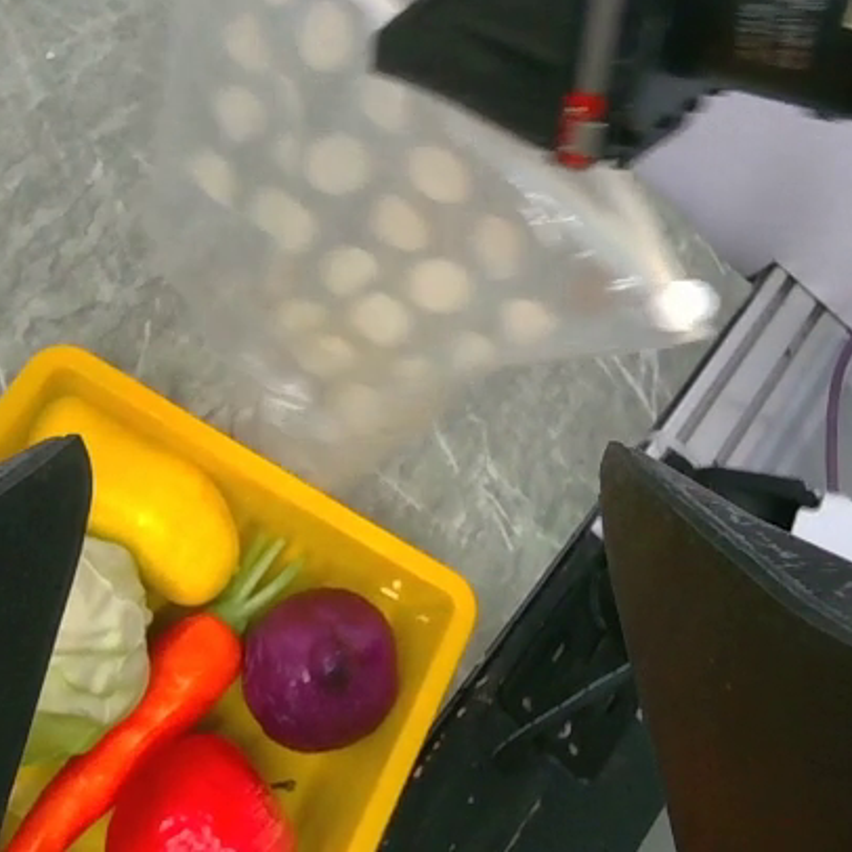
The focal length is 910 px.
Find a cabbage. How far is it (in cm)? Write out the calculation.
Location: (95, 683)
Edge pixels: (74, 752), (131, 557)
Size in the image = sqrt((131 - 74)**2 + (752 - 557)**2) = 203 px
Real size ~ 8.1 cm
Depth = focal length * real size / size in the image = 910 * 8.1 / 203 = 36.3 cm
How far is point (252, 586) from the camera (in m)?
0.443
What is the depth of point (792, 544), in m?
0.100
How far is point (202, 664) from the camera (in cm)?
41.8
